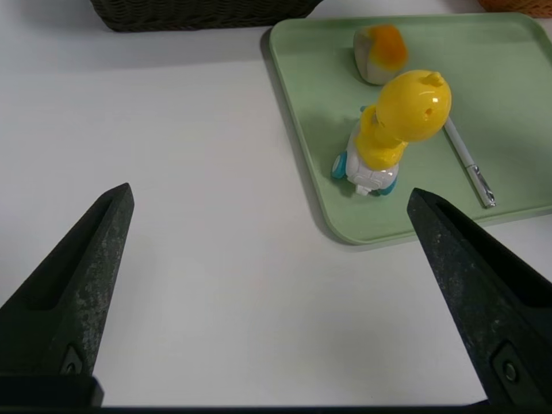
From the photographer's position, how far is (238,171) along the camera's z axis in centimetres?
34.5

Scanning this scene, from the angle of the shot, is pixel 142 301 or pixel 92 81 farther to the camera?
pixel 92 81

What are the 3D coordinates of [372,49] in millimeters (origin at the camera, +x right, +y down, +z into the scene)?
(99, -164, 395)

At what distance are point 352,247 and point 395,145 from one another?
9.6cm

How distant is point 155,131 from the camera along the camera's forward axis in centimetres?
34.1

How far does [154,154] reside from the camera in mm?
332

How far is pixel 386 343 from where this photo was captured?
12.44 inches

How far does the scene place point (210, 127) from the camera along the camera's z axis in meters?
0.36

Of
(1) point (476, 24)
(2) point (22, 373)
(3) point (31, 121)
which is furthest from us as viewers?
(1) point (476, 24)

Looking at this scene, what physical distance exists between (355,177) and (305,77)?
0.14 meters

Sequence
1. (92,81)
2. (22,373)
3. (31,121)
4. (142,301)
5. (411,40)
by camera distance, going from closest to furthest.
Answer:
1. (22,373)
2. (142,301)
3. (31,121)
4. (92,81)
5. (411,40)

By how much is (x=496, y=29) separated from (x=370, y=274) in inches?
15.79

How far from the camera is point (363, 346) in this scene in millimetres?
310

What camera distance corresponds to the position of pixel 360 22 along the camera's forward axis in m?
0.45

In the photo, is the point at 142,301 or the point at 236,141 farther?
the point at 236,141

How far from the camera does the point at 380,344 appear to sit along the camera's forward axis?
1.031 ft

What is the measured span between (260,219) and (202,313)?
95 mm

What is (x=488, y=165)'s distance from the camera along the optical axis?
16.43 inches

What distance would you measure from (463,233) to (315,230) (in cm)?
23.6

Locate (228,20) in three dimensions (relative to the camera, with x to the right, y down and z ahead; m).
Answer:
(-0.052, -0.202, 0.398)

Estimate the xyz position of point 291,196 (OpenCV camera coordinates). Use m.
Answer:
(0.014, -0.010, 0.348)

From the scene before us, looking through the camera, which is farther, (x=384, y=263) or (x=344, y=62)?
(x=344, y=62)

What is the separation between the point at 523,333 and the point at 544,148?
1.493 feet
